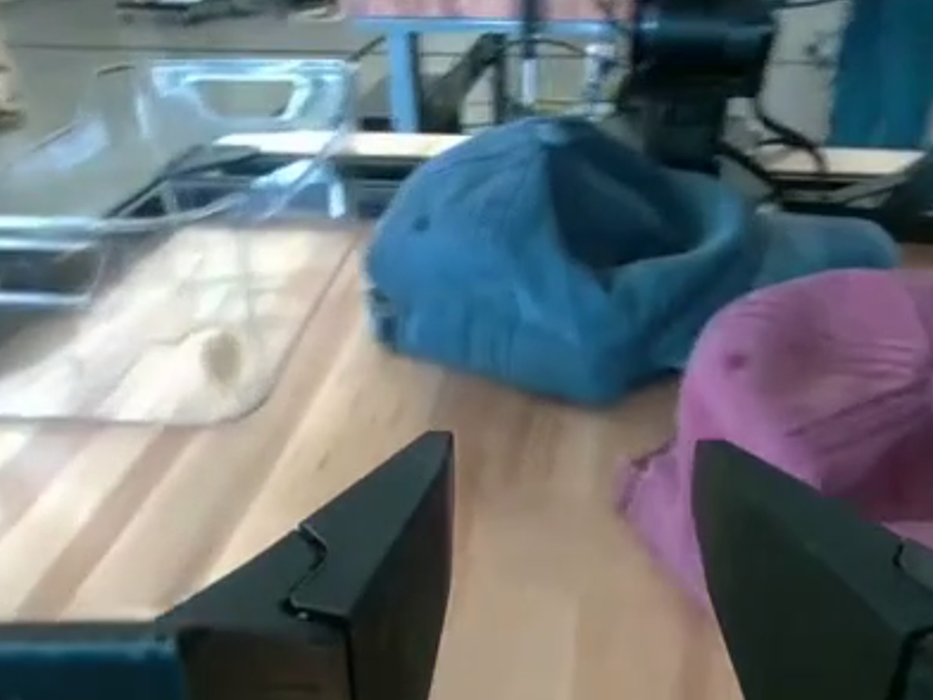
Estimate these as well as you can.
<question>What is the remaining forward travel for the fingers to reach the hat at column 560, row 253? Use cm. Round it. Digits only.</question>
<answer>24</answer>
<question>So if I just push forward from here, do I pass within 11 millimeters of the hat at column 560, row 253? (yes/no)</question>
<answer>no</answer>
